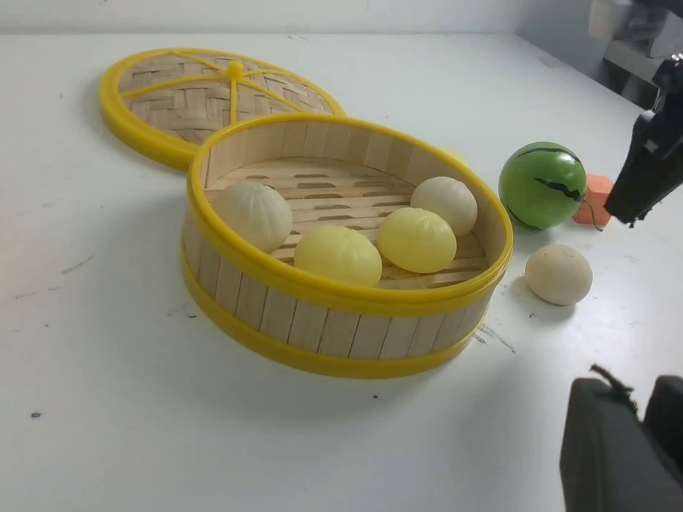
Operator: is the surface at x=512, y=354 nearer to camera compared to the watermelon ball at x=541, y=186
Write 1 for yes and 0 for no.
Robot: 1
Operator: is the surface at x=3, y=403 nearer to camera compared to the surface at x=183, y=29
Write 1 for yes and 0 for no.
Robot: 1
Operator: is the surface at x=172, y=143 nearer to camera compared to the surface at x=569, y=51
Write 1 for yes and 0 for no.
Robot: 1
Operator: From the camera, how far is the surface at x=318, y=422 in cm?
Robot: Roughly 35.6 cm.
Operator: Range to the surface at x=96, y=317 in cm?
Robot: Depth: 38.3 cm.
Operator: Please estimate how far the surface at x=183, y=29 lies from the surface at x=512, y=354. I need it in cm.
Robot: Roughly 55.2 cm.
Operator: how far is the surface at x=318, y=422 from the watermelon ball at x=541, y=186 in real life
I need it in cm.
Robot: Roughly 29.5 cm.
